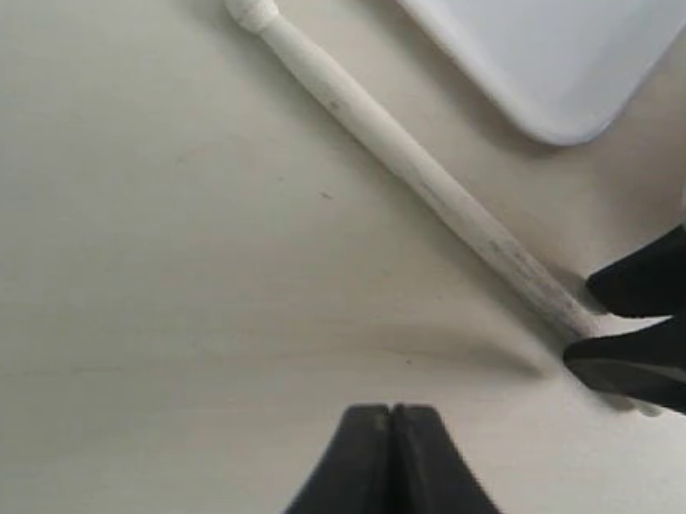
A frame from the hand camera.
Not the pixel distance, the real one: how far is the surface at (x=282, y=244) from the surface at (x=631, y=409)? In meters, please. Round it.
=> About 0.16 meters.
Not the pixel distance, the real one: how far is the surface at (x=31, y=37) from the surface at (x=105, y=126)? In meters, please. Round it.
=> About 0.03 meters.
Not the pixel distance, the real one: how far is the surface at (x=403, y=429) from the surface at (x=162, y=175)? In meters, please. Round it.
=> About 0.18 meters.
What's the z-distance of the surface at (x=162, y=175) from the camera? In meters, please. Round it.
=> About 0.27 meters.
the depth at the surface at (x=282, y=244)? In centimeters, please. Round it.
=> Around 28 centimeters.
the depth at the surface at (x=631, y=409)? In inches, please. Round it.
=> I'd estimate 12 inches.
